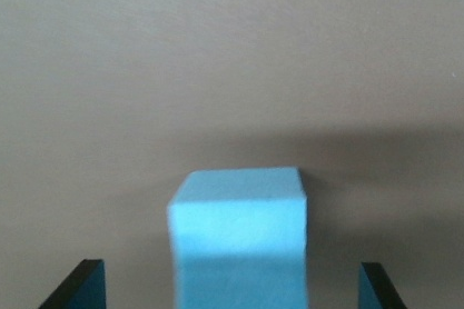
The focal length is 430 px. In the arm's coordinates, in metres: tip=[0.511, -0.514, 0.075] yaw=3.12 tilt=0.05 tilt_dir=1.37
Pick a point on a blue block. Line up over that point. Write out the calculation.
Blue block: at (236, 219)
Where the gripper would land: (235, 255)
Gap right in the picture ≈ 0.001 m
Gap up in the picture ≈ 0.014 m
Picture right, in the arm's axes = (cos(yaw), sin(yaw)) = (cos(3.12), sin(3.12)) = (-1.000, 0.022)
Picture up, in the arm's axes = (-sin(yaw), cos(yaw)) = (-0.022, -1.000)
Move = gap right × picture right + gap up × picture up = 0.001 × (-1.000, 0.022) + 0.014 × (-0.022, -1.000) = (-0.001, -0.014) m
Target = tip + move = (0.511, -0.514) + (-0.001, -0.014) = (0.510, -0.528) m
Distance to move = √((-0.001)² + (-0.014)²) = 0.014 m
Lined up to begin with (within 0.02 m)? 0.014 < 0.02, so yes
